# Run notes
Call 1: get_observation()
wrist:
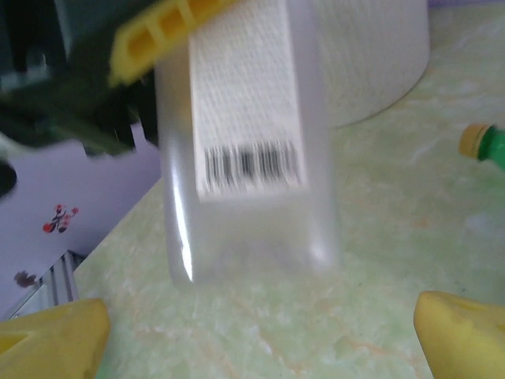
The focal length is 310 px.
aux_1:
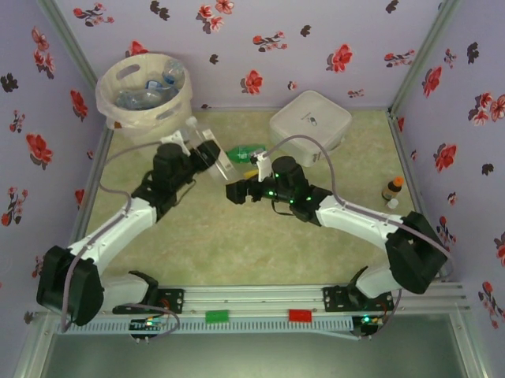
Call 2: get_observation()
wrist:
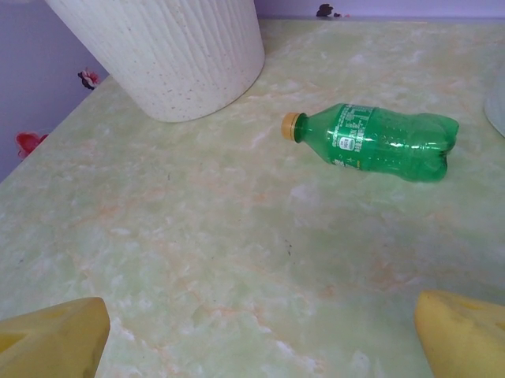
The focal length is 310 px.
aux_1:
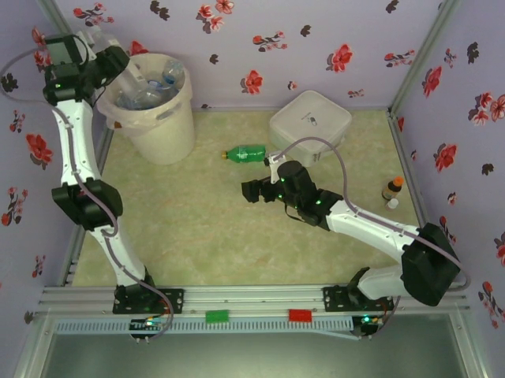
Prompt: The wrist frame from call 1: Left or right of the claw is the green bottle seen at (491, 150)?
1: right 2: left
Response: 1

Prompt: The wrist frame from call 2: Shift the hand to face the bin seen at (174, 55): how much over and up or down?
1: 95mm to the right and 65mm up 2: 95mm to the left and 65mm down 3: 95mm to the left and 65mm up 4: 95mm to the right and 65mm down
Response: 3

